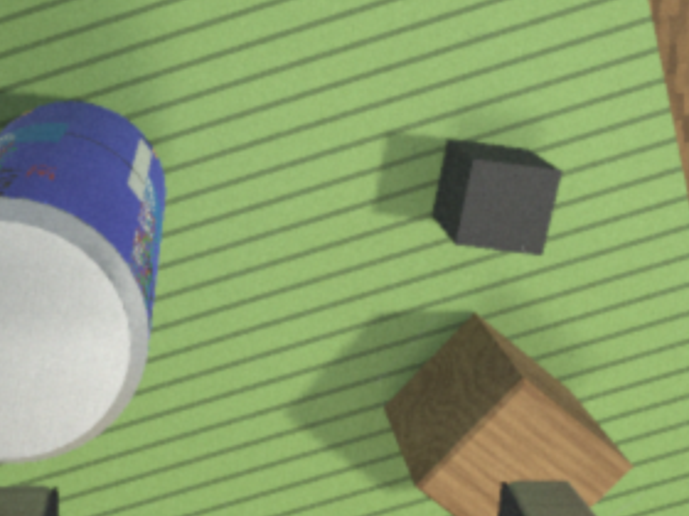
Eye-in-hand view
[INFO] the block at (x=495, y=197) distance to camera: 29 cm
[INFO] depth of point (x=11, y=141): 23 cm
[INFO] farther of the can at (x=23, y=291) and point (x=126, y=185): point (x=126, y=185)
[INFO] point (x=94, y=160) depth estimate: 23 cm
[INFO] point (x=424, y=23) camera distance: 30 cm
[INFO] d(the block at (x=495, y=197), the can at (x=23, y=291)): 17 cm
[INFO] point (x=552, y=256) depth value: 34 cm
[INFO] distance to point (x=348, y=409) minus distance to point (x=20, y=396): 16 cm
